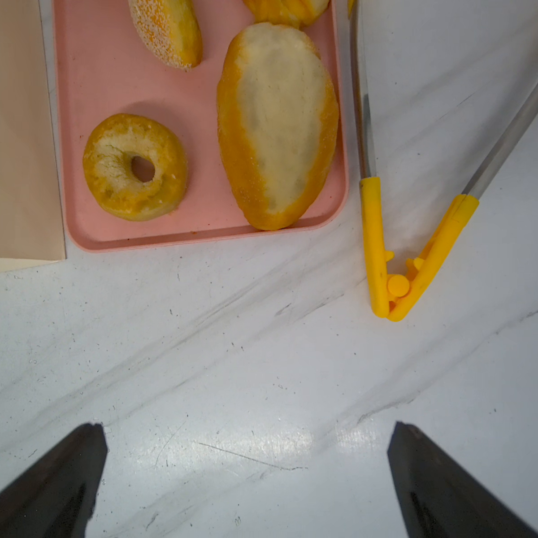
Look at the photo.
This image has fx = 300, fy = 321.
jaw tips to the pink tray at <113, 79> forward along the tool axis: 28 cm.
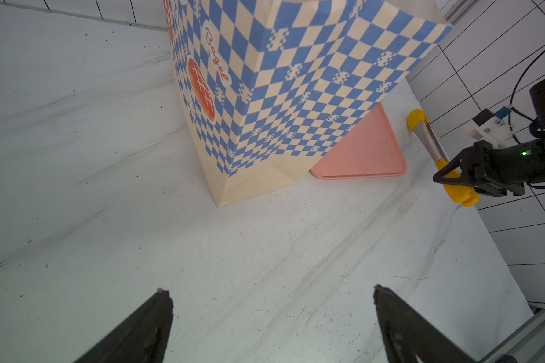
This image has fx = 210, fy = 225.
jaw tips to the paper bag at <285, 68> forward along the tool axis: 7 cm.
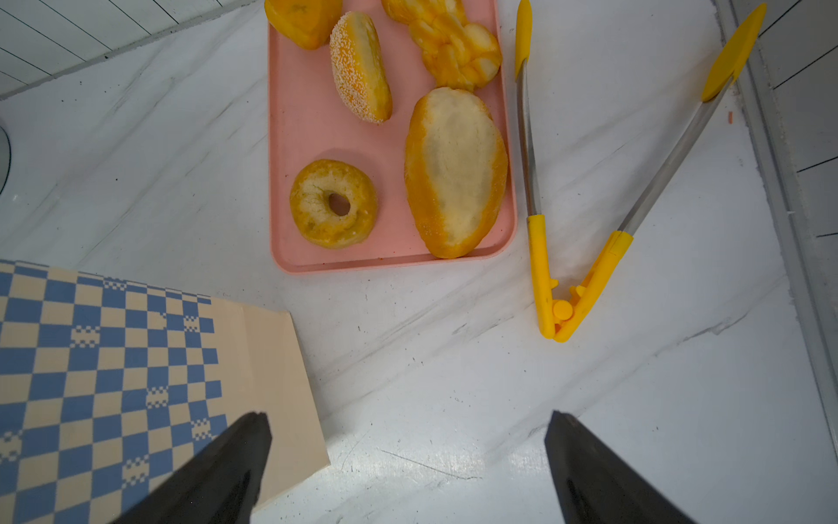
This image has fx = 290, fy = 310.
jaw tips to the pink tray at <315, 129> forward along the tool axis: 31 cm.
